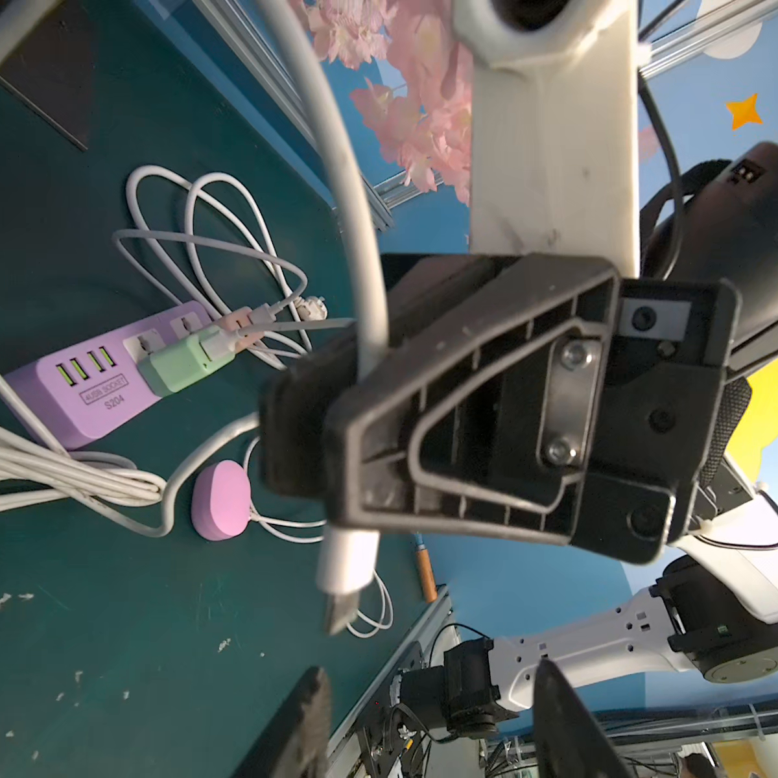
Q: If something struck the purple oval case seen at (221,499) on its right as seen in the photo, would the purple oval case seen at (221,499) move toward the middle or the edge of the frame?
A: The edge
Q: Would you disagree or agree with calling it a mistake to say the purple power strip is left of the gripper from the camera's view?
A: Disagree
